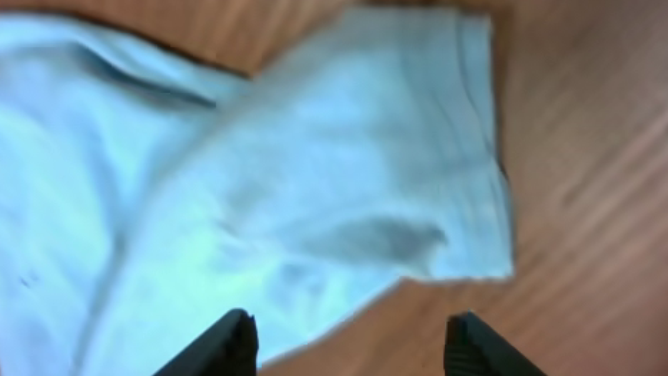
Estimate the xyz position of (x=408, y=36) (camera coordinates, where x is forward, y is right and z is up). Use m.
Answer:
(0.170, 0.028, 0.057)

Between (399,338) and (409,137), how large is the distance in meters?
0.133

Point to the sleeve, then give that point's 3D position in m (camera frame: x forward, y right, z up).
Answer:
[368,167], at (0.202, 0.015, 0.009)

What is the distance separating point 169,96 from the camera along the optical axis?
0.715ft

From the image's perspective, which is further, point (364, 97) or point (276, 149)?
point (276, 149)

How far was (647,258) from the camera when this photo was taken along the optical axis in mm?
193

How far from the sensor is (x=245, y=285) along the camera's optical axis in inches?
10.08

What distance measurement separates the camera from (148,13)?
0.201 metres

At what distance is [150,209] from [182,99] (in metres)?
0.064

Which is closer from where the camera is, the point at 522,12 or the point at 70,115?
the point at 522,12

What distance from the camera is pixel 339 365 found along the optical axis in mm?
303

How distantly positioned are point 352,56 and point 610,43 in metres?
0.091

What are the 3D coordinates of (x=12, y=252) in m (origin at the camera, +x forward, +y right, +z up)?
(0.313, -0.212, -0.042)

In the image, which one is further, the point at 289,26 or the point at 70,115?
the point at 70,115

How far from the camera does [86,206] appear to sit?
0.266 meters

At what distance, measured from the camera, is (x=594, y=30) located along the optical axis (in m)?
0.151

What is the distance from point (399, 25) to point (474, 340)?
0.126 meters

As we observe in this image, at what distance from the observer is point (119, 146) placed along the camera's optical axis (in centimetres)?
23.7
